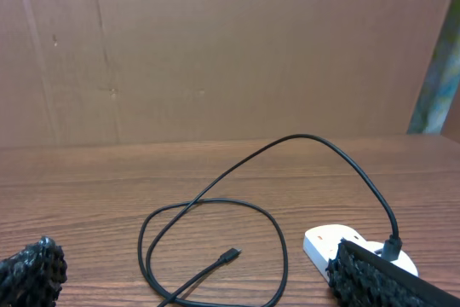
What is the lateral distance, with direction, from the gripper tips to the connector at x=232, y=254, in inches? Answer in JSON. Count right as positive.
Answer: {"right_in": 1.3}
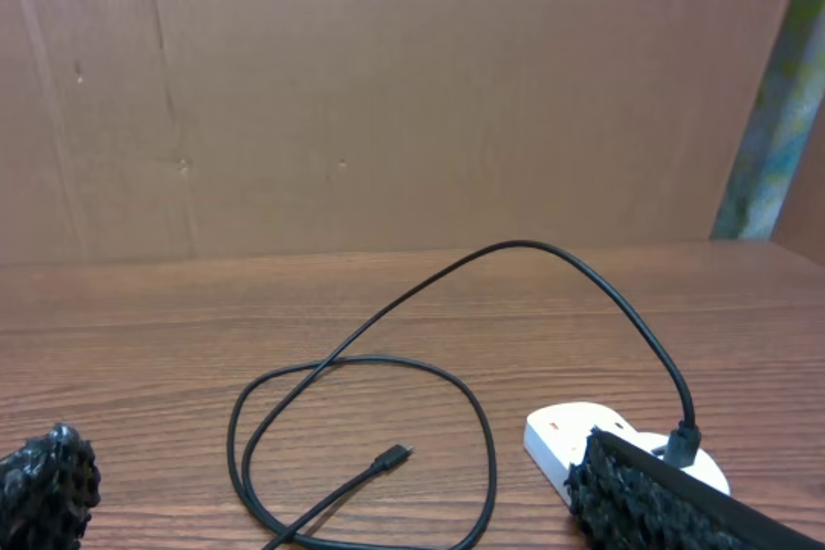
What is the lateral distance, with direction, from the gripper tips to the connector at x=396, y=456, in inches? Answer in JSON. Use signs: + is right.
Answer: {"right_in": 1.3}
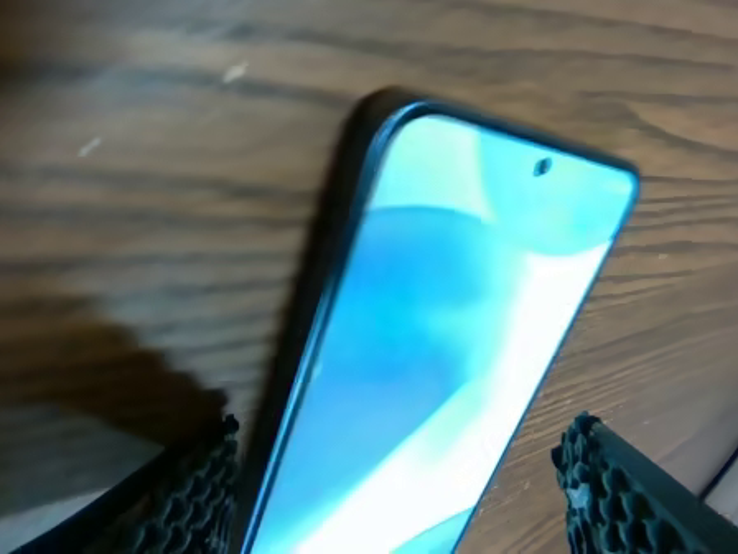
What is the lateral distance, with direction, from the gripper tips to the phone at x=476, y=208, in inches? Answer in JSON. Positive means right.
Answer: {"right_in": 0.7}
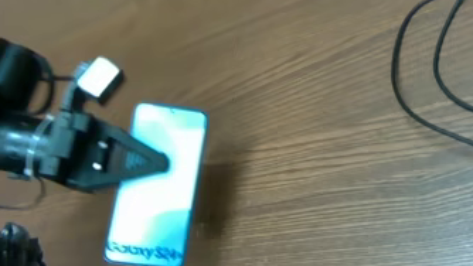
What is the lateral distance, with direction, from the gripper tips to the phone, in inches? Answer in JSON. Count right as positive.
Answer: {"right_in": -4.7}
